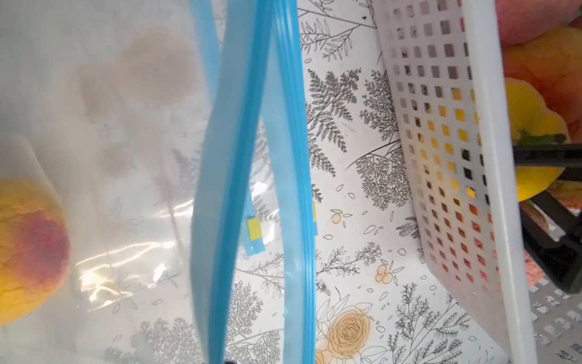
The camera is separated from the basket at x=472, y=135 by 0.198 m.
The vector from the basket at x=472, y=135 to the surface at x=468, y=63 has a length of 0.034 m.
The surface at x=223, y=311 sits 0.083 m from the camera.
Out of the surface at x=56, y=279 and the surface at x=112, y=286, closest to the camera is the surface at x=56, y=279.
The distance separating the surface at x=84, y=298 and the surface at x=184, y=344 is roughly 0.075 m.
